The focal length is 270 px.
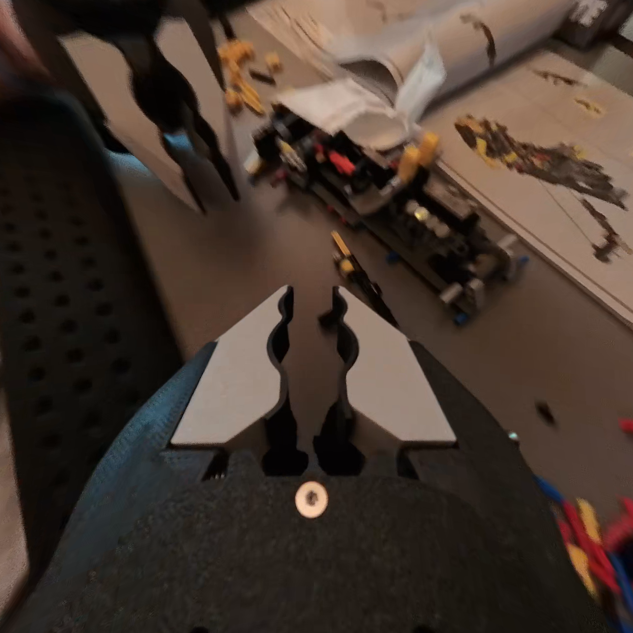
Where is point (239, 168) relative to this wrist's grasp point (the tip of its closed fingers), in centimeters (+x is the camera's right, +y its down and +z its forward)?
(-6.9, -12.0, 9.0)

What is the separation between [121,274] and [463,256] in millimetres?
239

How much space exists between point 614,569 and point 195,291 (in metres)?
0.29

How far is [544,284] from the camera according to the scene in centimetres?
18.9

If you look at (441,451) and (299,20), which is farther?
(299,20)

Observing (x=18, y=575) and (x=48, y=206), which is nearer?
(x=18, y=575)

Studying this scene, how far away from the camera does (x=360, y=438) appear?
7.1 cm

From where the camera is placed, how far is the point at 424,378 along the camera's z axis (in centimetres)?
8.0

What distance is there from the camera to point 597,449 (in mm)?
154

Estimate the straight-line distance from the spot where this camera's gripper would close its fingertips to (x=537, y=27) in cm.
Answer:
32.8

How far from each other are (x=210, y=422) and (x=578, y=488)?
0.20 meters

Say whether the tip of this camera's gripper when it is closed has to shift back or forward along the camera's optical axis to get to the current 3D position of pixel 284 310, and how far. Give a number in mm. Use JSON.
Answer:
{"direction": "back", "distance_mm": 38}

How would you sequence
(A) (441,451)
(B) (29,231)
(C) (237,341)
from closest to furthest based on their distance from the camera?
(A) (441,451), (C) (237,341), (B) (29,231)

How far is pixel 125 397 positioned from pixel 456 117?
0.34 m

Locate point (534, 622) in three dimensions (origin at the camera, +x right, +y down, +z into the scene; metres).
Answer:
(0.030, 0.043, 0.037)

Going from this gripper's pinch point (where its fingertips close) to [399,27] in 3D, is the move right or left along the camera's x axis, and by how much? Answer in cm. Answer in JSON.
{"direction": "right", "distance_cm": 8.5}

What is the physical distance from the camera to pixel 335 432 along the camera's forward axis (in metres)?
0.16

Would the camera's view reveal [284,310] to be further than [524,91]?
No

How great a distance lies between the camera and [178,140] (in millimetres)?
255

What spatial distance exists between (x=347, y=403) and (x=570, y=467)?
169 mm

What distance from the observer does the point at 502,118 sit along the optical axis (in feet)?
0.78

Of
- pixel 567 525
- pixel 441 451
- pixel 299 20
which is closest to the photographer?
pixel 441 451

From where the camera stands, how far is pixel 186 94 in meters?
0.17

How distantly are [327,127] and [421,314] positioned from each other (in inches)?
5.76

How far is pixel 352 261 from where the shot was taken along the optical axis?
0.19 m

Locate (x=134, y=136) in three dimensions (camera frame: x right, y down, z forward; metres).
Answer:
(-0.104, -0.103, 0.152)

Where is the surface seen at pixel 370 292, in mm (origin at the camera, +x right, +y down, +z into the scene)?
(38, -17, 185)
